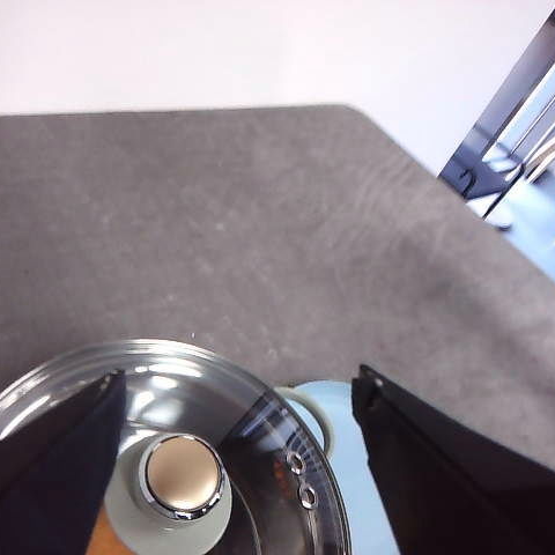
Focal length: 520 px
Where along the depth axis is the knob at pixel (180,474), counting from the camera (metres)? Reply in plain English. Roughly 0.268 metres.
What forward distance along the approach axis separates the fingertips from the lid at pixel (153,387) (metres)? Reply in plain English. Approx. 0.215 metres.
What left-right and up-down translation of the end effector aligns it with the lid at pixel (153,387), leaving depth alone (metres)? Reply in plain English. Shift it 0.064 metres to the left and 0.137 metres down.
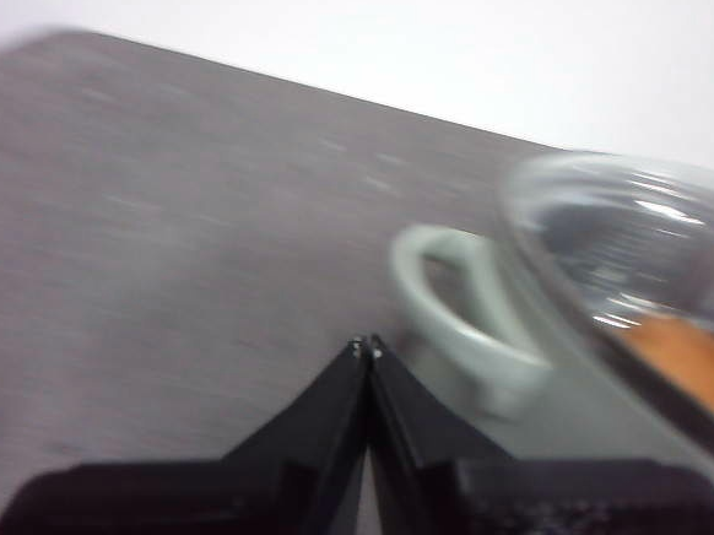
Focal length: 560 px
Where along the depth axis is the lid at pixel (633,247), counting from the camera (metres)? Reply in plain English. Roughly 0.287 metres.
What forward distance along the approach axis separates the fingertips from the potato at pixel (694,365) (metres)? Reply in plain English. Approx. 0.131 metres.
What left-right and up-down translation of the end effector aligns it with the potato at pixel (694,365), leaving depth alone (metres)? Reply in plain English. Shift it 0.168 metres to the right and 0.088 metres down.
